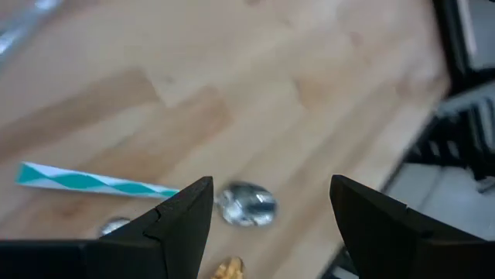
Q: On which side, left or right, of the fingers is the thin teal-and-white handle near <39, 175>? Use a full sentence.
A: For alignment with the thin teal-and-white handle near <39, 175>, the direction of travel is left.
Q: How far does the hand have to reach forward to get level with the thin teal-and-white handle near <39, 175>? A rough figure will do. Use a full sentence.
A: In the gripper's forward direction, the gap from the tips to the thin teal-and-white handle near <39, 175> measures 41mm.
